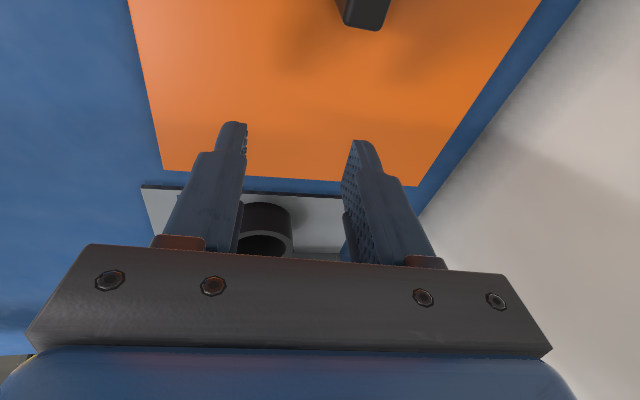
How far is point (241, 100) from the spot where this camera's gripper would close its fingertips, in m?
0.06

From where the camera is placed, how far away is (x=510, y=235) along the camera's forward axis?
0.22m

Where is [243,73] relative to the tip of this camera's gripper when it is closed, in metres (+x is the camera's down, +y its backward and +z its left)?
(-0.049, -0.022, 0.031)

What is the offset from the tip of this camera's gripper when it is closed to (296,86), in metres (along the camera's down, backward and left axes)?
(-0.046, -0.031, 0.003)

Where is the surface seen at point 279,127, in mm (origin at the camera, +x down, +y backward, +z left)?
(-47, -204, 26)

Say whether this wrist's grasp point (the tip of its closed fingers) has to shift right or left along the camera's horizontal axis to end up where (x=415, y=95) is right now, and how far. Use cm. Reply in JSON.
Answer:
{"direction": "right", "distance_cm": 7.1}

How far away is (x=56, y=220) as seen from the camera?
26.9 cm

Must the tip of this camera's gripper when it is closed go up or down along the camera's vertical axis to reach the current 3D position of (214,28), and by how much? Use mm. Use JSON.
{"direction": "up", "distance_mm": 63}

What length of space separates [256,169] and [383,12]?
0.14 m

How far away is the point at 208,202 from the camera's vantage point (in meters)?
0.09

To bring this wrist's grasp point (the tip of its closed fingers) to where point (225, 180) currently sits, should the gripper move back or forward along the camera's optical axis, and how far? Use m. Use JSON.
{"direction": "back", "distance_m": 0.049}

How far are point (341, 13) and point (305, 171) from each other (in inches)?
4.82

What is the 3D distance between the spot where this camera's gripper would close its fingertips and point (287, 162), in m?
0.08

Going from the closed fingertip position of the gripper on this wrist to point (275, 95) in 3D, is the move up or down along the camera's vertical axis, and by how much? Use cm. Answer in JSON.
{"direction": "up", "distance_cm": 4.1}

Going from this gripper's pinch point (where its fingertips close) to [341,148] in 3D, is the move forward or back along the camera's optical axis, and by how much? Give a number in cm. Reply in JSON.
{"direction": "forward", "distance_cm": 7.3}

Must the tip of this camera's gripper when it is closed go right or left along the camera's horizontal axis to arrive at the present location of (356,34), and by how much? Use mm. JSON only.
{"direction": "right", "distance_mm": 30}

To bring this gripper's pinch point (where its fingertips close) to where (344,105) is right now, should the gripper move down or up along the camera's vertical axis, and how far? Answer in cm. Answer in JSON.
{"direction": "up", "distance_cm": 3.9}

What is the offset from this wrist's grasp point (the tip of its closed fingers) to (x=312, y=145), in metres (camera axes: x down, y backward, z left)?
(-0.017, -0.067, -0.006)

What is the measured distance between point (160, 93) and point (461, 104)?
0.610ft

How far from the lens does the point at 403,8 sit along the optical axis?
0.16 m
